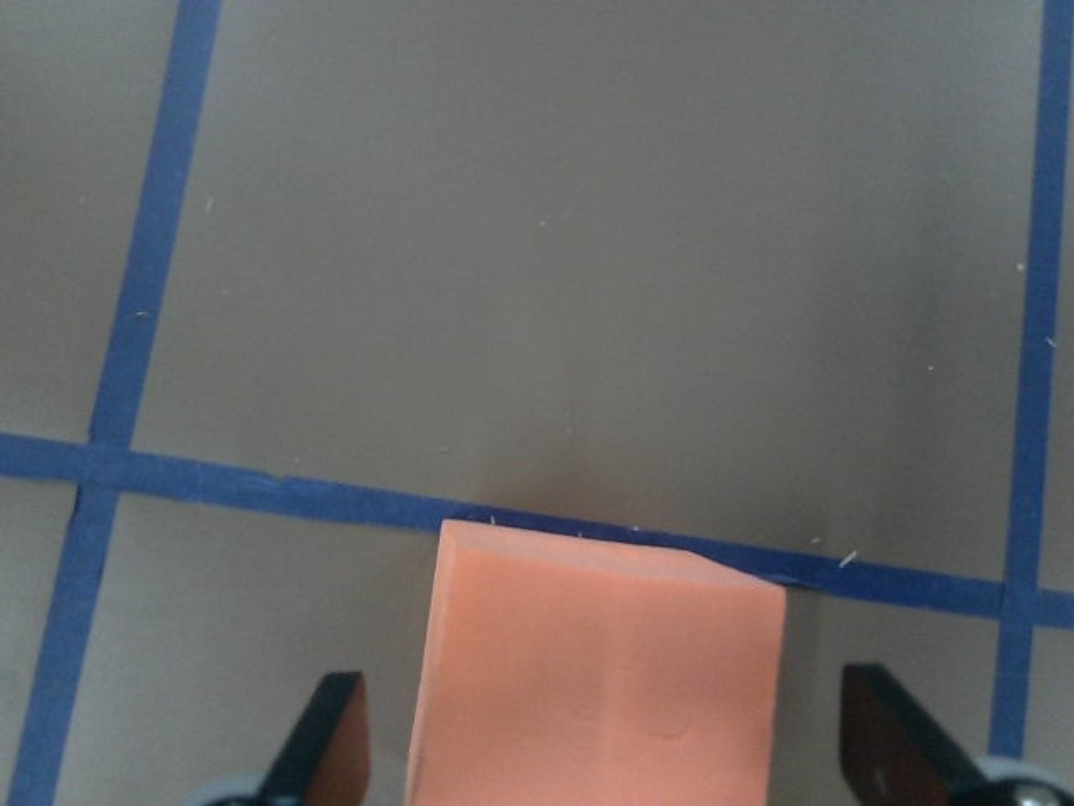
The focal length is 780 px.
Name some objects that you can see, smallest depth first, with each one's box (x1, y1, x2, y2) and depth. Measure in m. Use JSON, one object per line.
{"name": "orange block", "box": [406, 521, 785, 806], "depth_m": 0.131}
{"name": "blue tape", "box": [8, 0, 220, 806], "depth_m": 0.181}
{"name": "blue tape", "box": [0, 433, 1002, 618], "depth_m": 0.182}
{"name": "blue tape", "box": [990, 0, 1074, 757], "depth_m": 0.209}

